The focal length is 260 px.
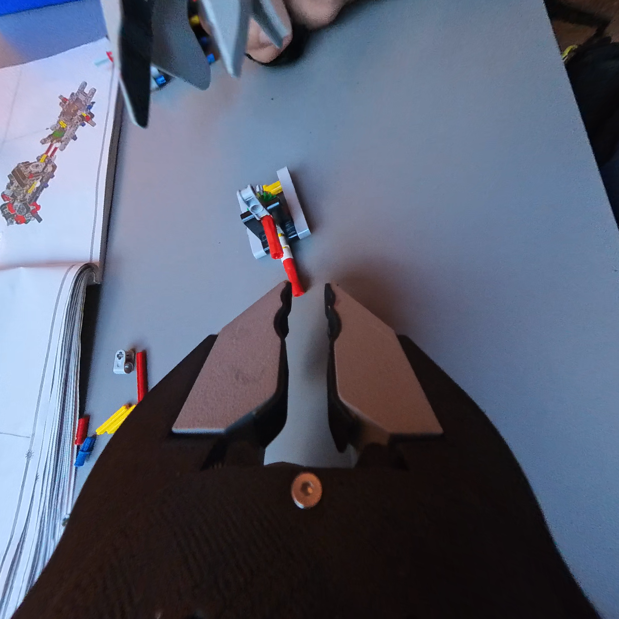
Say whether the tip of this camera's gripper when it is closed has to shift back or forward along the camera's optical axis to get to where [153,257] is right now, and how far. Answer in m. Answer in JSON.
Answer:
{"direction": "forward", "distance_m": 0.039}

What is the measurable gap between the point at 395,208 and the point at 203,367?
0.150 m

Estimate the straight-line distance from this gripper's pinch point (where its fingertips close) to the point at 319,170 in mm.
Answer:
91

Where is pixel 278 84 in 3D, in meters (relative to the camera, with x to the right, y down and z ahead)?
(-0.025, -0.184, 0.213)

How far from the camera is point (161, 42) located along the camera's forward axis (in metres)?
0.148

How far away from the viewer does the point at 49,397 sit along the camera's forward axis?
0.164m

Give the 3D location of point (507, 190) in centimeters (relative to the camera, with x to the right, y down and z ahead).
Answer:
(12.1, -7.3, 15.9)

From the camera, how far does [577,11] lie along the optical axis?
2.890 feet

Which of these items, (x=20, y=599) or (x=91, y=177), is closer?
(x=20, y=599)

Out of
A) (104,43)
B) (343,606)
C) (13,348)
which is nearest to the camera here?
(343,606)

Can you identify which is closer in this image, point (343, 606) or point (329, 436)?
point (343, 606)

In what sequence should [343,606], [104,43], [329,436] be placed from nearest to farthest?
[343,606]
[329,436]
[104,43]

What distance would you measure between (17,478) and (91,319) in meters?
0.102

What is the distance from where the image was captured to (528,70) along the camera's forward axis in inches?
6.93

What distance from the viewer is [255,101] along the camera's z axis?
21.3 cm

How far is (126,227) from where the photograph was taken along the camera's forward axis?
203 mm

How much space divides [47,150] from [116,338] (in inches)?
7.95

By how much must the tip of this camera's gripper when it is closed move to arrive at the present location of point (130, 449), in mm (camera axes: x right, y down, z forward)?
(-41, 47, -92)

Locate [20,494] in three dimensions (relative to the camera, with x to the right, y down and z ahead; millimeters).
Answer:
(-174, 112, 157)

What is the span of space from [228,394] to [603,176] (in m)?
0.255

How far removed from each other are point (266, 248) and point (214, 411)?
121mm

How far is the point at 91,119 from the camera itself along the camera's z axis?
0.770ft

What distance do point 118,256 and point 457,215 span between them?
0.240m

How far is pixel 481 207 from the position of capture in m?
0.159

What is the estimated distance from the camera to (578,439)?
0.402 feet

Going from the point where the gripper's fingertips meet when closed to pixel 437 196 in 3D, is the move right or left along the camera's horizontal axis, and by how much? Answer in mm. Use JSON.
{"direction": "right", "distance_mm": 82}
